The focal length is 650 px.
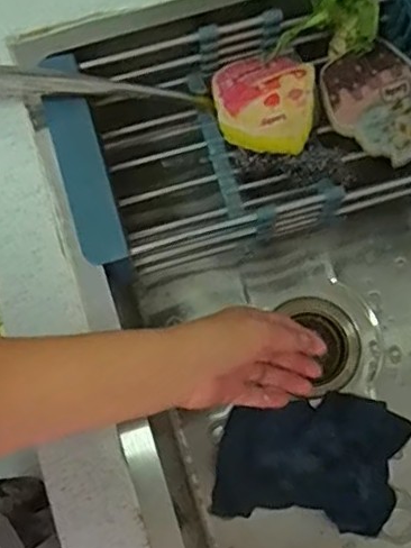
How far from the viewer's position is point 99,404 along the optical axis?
0.400 meters

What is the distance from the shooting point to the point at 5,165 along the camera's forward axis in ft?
1.852

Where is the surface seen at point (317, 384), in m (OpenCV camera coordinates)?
(0.123, 0.122, 0.711)

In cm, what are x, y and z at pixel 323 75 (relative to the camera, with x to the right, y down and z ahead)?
(11.7, -19.4, 65.0)

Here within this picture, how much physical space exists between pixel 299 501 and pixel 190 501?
0.114 metres

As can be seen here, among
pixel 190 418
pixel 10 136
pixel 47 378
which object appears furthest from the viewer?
pixel 190 418

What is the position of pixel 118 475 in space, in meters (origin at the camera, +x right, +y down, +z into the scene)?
(-0.068, 0.158, 0.502)

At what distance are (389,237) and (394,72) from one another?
0.263 m

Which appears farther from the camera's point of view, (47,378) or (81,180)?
(81,180)

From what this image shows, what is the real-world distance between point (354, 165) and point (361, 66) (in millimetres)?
94

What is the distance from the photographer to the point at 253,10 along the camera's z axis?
2.011ft

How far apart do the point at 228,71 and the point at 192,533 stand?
1.529 feet

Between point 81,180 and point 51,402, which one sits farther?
point 81,180

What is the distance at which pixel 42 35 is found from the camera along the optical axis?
0.605 m

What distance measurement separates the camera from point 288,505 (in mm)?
669

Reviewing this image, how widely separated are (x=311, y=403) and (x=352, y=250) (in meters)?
0.241

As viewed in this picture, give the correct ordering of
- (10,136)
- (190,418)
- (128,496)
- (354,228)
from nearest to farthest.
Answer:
1. (128,496)
2. (10,136)
3. (190,418)
4. (354,228)

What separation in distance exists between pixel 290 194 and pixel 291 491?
30.3cm

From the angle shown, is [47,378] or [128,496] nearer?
[47,378]

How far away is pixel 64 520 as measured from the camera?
49.4 cm

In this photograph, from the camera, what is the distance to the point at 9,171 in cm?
56.3

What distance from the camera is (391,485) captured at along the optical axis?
0.668 m

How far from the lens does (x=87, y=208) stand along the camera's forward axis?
1.871ft
